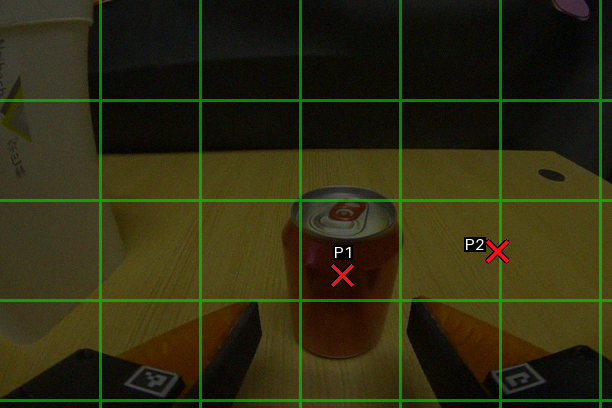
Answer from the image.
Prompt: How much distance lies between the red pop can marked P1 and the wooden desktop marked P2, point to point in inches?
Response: 9 in.

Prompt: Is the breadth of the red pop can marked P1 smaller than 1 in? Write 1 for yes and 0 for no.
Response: 0

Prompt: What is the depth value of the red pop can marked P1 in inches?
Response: 5 in.

